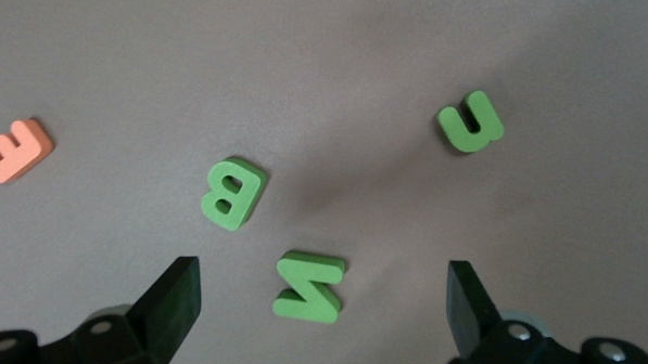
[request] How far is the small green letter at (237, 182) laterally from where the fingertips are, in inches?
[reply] 1.8 in to the left.
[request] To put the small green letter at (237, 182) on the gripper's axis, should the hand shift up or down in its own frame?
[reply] Up.
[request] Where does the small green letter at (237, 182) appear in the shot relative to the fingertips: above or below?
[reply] Above.
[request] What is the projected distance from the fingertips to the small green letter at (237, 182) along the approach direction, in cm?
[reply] 4.3 cm.
